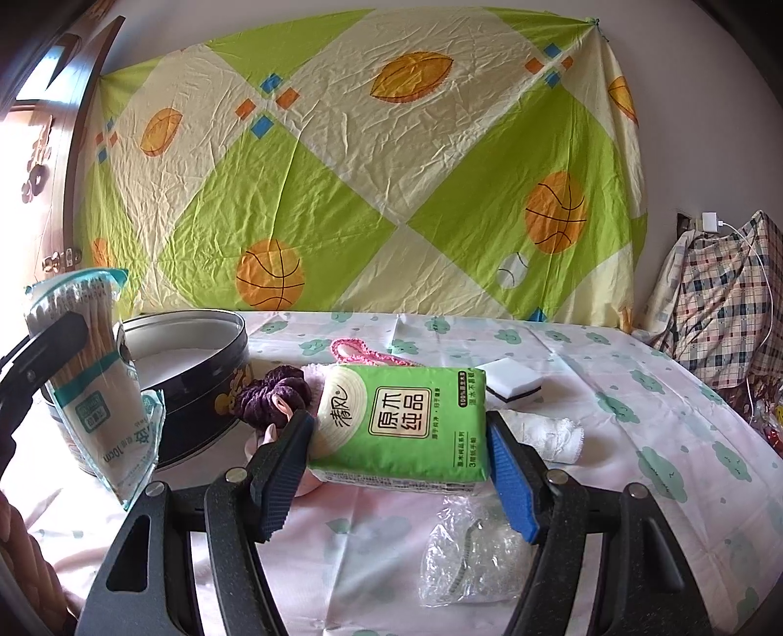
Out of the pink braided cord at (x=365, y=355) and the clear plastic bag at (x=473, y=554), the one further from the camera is the pink braided cord.
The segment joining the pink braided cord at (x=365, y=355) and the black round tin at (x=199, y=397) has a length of 13.8 cm.
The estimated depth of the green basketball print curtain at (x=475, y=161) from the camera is 44.2 cm.
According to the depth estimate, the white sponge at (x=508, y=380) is 27.4 cm from the camera.
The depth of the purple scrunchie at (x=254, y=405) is 18.7 cm.
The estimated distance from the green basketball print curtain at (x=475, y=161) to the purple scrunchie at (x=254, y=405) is 49.2 cm.
